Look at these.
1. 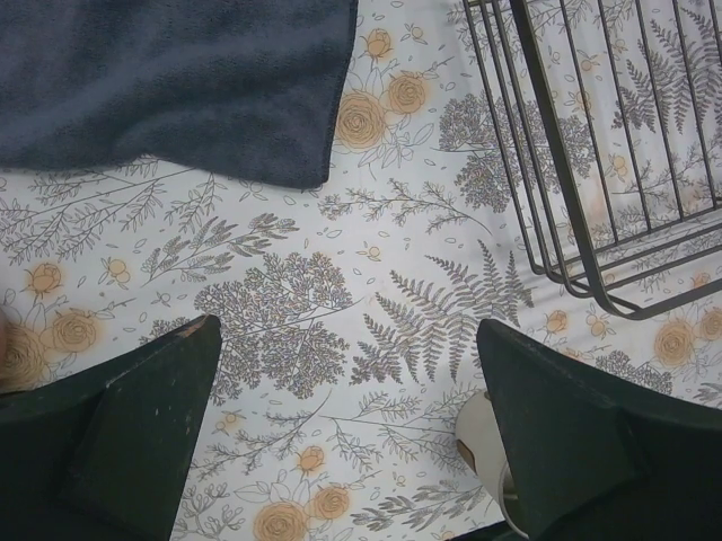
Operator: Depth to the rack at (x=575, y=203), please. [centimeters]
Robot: 22.7
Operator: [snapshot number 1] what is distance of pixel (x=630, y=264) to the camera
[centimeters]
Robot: 36.1
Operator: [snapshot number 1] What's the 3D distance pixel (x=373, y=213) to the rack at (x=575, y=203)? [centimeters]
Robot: 13.7
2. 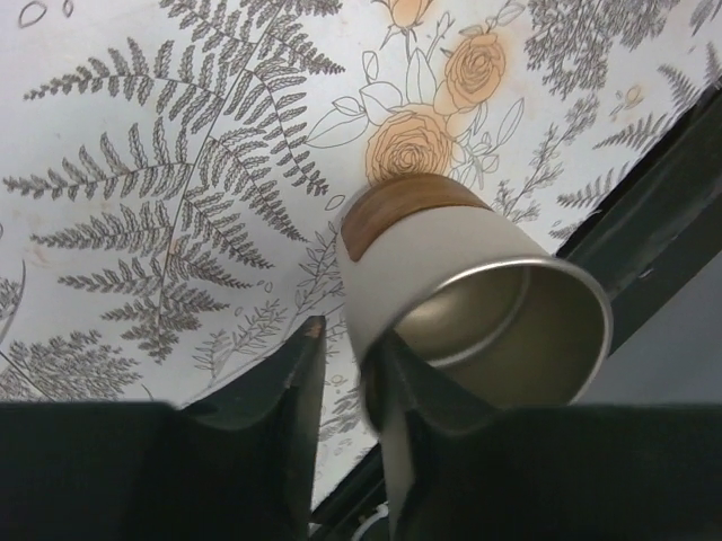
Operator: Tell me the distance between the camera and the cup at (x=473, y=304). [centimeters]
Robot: 17.2
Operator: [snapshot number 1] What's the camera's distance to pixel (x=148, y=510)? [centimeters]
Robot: 9.9
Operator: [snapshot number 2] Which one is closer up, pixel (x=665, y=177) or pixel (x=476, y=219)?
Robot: pixel (x=476, y=219)
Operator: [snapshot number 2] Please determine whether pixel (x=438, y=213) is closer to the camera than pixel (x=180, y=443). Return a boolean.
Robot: False
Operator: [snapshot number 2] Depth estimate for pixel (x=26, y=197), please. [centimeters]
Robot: 14.0
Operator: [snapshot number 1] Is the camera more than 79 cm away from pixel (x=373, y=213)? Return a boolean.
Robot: False
